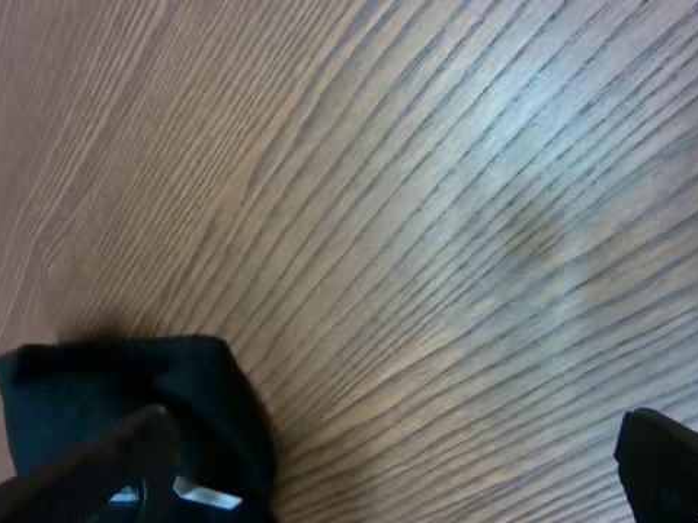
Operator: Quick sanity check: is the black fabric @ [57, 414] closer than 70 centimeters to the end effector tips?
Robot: yes
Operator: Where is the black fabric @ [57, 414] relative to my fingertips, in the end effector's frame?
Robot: left: 20.2 centimeters, down: 12.7 centimeters and forward: 14.0 centimeters
